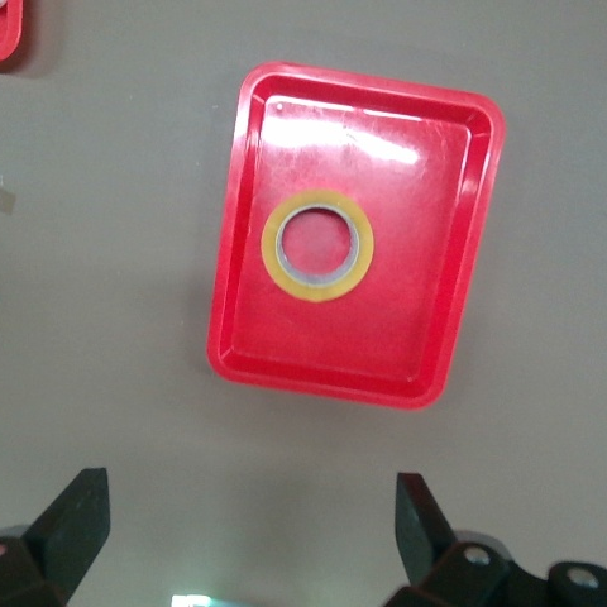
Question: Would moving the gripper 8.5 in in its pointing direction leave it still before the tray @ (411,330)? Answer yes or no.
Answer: yes

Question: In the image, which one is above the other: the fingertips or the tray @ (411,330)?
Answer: In the image, the tray @ (411,330) is above the fingertips.

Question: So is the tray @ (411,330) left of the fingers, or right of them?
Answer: From what I can see, right.

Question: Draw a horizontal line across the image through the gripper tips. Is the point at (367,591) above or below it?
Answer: In the image, the point at (367,591) is below the gripper tips.

